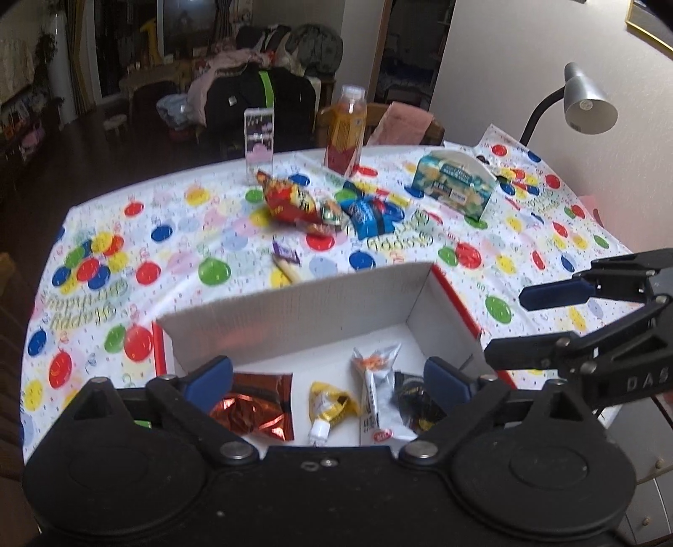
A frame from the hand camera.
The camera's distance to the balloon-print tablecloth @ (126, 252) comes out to 42.0 cm.
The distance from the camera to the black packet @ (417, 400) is 27.4 cm.
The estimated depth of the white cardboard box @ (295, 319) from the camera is 30.8 cm.
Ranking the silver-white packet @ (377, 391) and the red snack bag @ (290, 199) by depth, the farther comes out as the red snack bag.
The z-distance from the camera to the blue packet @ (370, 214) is 49.2 cm.
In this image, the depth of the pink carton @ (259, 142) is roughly 49.6 cm.
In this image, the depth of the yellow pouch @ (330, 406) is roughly 27.5 cm.
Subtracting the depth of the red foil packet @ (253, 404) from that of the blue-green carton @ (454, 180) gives 28.8 cm.
